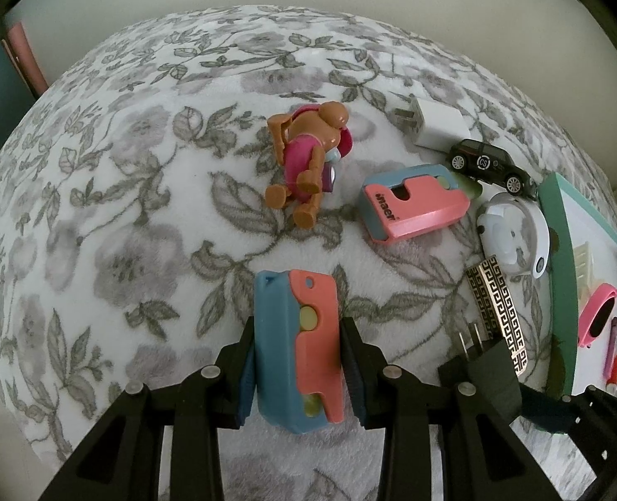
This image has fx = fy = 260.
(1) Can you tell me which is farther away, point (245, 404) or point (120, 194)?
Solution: point (120, 194)
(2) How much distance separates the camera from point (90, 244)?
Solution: ~0.131 m
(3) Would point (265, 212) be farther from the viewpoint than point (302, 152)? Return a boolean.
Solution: true
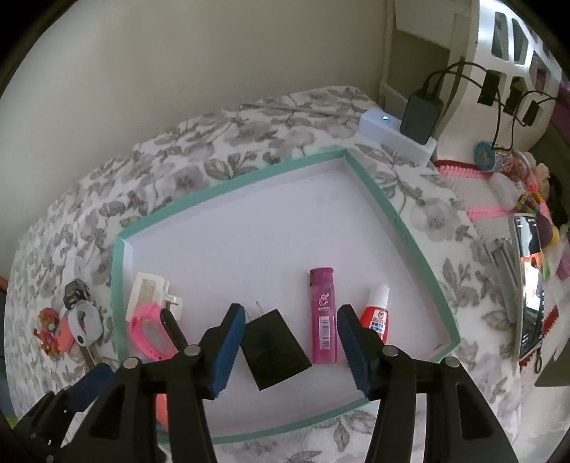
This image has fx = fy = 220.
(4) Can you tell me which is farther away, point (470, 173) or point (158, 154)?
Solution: point (158, 154)
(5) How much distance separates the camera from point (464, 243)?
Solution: ~0.197 m
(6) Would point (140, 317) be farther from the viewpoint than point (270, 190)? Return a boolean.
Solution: false
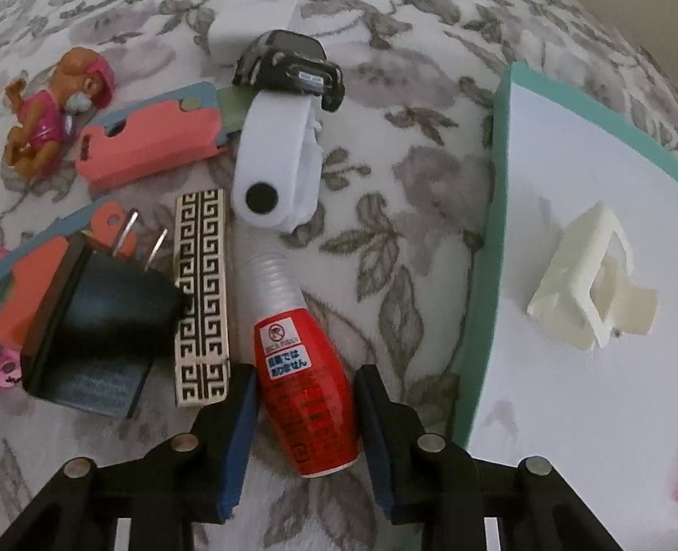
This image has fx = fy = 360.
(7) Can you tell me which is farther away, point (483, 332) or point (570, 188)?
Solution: point (570, 188)
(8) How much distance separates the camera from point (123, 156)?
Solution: ~0.130 m
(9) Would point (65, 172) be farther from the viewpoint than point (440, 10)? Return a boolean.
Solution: false
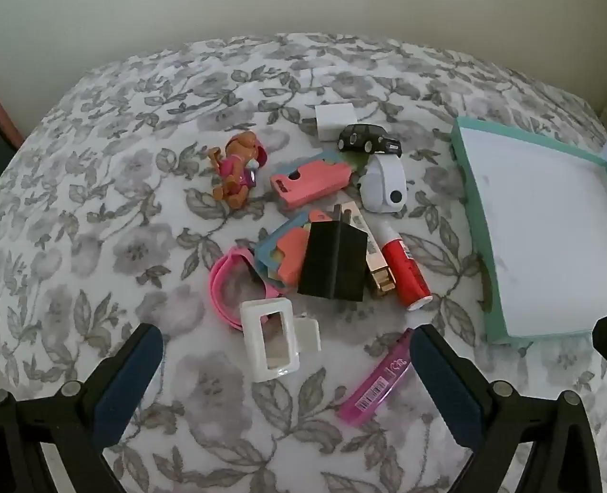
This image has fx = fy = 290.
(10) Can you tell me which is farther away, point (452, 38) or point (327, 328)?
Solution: point (452, 38)
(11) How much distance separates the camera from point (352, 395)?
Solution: ~0.183 m
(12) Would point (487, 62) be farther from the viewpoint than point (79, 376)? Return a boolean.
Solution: true
